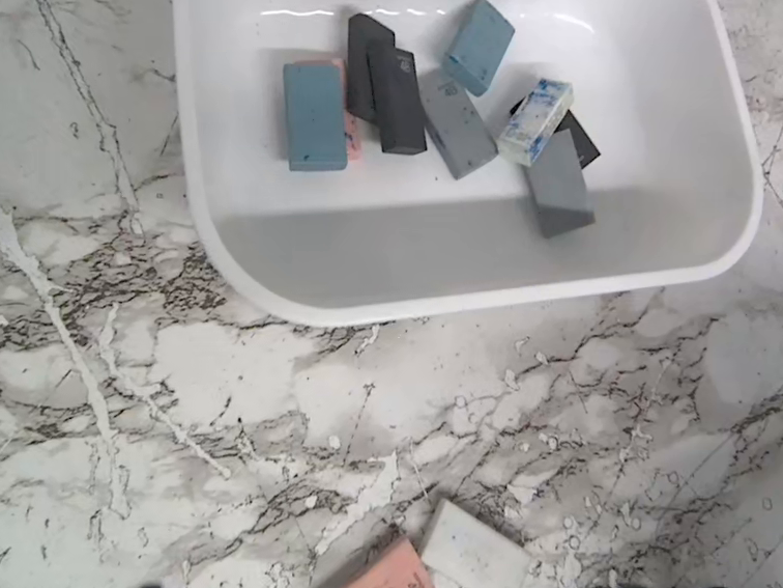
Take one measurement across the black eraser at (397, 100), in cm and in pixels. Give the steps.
Physical span ≈ 4.4 cm
Edge pixels: (394, 49), (402, 153)
Span in pixels = √((402 - 394)² + (153 - 49)²) = 104 px
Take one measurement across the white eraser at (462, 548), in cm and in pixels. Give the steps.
Physical span ≈ 4.3 cm
Edge pixels: (430, 529), (521, 585)
Span in pixels = √((521 - 430)² + (585 - 529)²) = 107 px
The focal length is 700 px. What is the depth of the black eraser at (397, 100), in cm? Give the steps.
Distance from the camera = focal length × physical span / span in pixels = 700 × 4.4 / 104 = 29.6 cm
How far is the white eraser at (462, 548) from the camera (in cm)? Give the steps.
Distance from the camera = focal length × physical span / span in pixels = 700 × 4.3 / 107 = 28.1 cm
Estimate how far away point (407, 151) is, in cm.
31.6
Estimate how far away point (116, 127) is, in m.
0.29
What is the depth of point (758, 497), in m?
0.33
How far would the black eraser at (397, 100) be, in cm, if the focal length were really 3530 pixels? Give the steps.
Distance from the camera = focal length × physical span / span in pixels = 3530 × 4.4 / 104 = 149.3 cm
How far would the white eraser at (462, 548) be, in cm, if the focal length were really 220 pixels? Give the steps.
Distance from the camera = focal length × physical span / span in pixels = 220 × 4.3 / 107 = 8.8 cm
